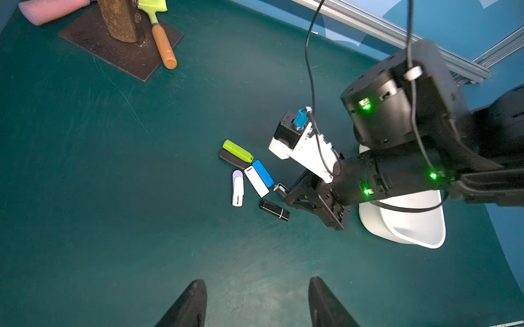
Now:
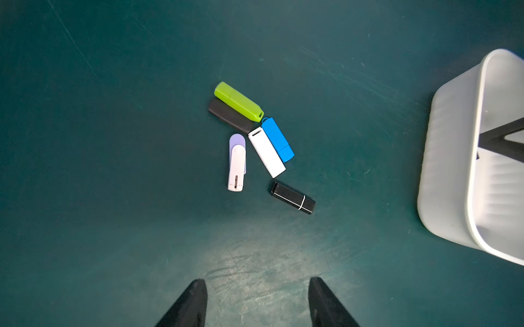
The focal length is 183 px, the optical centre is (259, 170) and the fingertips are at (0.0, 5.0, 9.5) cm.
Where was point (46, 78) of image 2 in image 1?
[120, 139]
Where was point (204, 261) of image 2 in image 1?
[217, 255]
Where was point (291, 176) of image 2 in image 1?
[273, 196]
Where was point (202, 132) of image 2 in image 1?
[214, 169]
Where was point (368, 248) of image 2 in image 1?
[329, 245]
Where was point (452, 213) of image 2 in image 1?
[380, 220]
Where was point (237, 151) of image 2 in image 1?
[238, 181]
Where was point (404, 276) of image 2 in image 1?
[357, 265]
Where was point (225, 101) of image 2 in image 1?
[229, 151]
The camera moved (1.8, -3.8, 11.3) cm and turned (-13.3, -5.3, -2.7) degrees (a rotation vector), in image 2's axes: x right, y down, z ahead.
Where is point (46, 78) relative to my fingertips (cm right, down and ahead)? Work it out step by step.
Match in image 1: (120, 139)
Lens distortion: small
Corrected for the turn = (120, 139) rotated by (13.3, 5.3, 2.7) degrees = (139, 90)
Shift in x = 139 - 46 = 93 px
Pixels from centre = 139 - 259 = -120 px
Depth = (focal length · move right - pixels from centre · move ahead) / shift = (183 · 1.8 - (-120) · 11.3) / 93 = (329.4 - (-1356)) / 93 = 1685.4 / 93 = 18.1 cm
Right of the camera ≈ -21.1 cm
Down from the camera ≈ -8.7 cm
Offset = (right, down, depth) - fingertips = (-21.1, -8.7, 18.1) - (0.0, 5.0, 9.5) = (-21.1, -13.7, 8.6) cm
Between the fingers? no
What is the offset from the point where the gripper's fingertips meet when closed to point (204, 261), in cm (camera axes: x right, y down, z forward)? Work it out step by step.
Match in image 1: (217, 255)
Lens distortion: small
Corrected for the turn = (217, 255) rotated by (13.3, 5.3, 2.7) degrees = (234, 205)
Shift in y = 205 - 261 = -56 px
Pixels from centre = 205 - 170 = 35 px
Depth = (focal length · move down - pixels from centre · move ahead) / shift = (183 · (-3.8) - 35 · 11.3) / (-56) = (-695.4 - 395.5) / (-56) = -1090.9 / (-56) = 19.5 cm
Right of the camera ≈ -5.8 cm
Down from the camera ≈ 9.0 cm
Offset = (right, down, depth) - fingertips = (-5.8, 9.0, 19.5) - (0.0, 5.0, 9.5) = (-5.8, 4.0, 10.0) cm
Between the fingers? no
